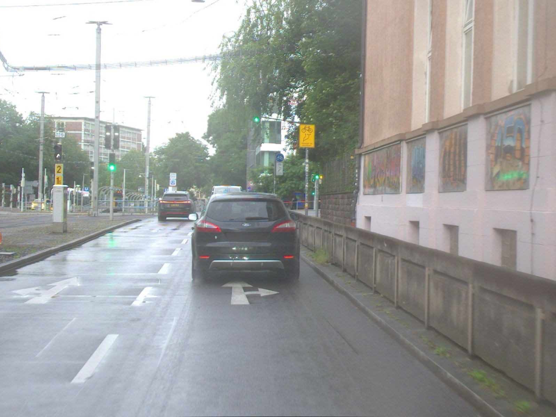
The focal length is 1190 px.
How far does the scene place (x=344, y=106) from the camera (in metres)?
43.2

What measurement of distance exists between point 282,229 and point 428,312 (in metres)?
6.58

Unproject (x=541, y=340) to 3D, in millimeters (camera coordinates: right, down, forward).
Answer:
(1747, 867, 7913)

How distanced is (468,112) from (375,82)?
42.1 feet

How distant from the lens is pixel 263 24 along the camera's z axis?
55.0m

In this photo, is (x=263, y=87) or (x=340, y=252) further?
(x=263, y=87)

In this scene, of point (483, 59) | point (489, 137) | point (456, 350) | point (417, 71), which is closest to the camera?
point (456, 350)

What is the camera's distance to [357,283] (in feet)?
58.3

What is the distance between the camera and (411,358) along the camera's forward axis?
35.2 feet

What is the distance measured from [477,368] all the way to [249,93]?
4355 centimetres

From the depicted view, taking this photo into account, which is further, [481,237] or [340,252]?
[340,252]

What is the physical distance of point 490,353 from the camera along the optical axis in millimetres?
9459

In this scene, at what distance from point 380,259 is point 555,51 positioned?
3.65 m

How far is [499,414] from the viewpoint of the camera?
7.67 m

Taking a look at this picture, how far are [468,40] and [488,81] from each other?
3.69 metres

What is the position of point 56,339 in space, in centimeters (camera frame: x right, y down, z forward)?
(-223, 131, 1192)

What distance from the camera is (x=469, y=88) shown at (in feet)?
76.2

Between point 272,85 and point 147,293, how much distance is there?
113 feet

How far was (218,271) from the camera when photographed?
18716 mm

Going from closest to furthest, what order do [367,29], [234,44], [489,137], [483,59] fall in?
[489,137] → [483,59] → [367,29] → [234,44]

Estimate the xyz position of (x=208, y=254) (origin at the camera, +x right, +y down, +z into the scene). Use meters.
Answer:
(-1.09, 0.72, 18.82)

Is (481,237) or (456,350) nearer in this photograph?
(456,350)

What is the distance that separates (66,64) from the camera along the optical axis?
47.1 m
